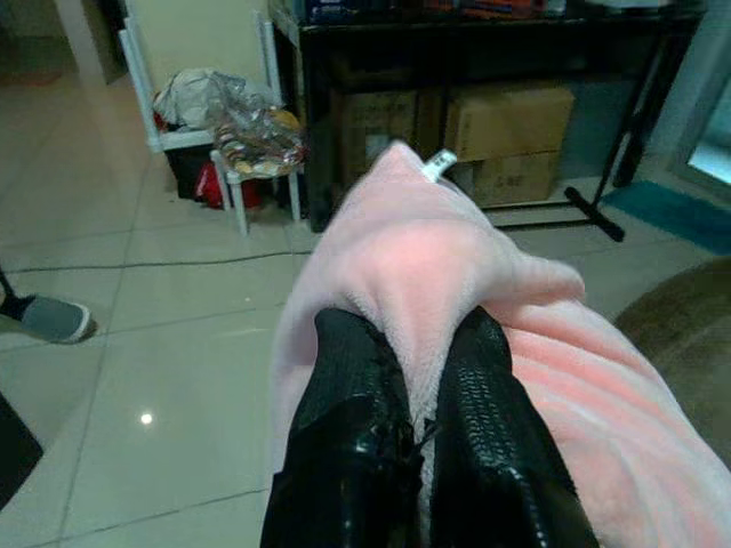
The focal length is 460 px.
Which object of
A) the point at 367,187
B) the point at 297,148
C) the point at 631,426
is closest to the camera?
the point at 631,426

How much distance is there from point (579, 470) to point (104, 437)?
1.19 m

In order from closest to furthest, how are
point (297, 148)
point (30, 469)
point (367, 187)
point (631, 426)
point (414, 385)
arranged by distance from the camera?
point (414, 385) → point (631, 426) → point (367, 187) → point (30, 469) → point (297, 148)

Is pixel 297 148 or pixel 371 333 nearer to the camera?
pixel 371 333

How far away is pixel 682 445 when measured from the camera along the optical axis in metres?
0.10

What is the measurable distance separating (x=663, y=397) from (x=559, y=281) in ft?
0.12

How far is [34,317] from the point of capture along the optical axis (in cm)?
122.0

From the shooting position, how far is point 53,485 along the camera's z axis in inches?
37.75

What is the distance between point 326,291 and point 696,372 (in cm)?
52.4

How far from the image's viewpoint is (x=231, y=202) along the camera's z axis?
174.9cm

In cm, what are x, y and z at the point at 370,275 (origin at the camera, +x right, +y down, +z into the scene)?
(0.1, 0.1, 7.9)

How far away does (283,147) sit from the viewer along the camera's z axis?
57.55 inches

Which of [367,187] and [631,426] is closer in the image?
[631,426]

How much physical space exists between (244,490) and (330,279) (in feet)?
3.26

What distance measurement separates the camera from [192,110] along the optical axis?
168.7cm

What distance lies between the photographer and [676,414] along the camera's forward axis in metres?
0.11

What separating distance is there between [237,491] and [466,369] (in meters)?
1.02

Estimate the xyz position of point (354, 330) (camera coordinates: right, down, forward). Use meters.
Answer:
(-0.002, 0.009, 0.069)

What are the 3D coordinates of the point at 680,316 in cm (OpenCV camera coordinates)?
(32.9, 4.7, 48.5)

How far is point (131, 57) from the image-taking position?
1.54 meters

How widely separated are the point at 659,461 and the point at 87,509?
1.12 metres

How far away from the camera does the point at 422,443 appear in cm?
6.3

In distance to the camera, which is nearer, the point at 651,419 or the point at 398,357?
the point at 398,357
